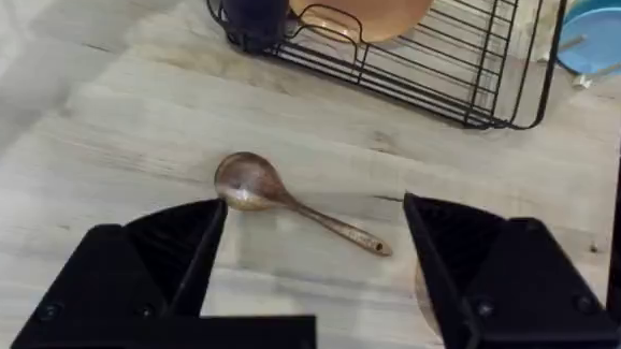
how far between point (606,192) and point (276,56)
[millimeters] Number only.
517
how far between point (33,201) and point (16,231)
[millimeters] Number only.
36
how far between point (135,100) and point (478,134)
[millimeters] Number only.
451
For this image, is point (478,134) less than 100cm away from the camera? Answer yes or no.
Yes
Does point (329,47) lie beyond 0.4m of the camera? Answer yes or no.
Yes
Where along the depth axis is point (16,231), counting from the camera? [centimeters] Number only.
43.3
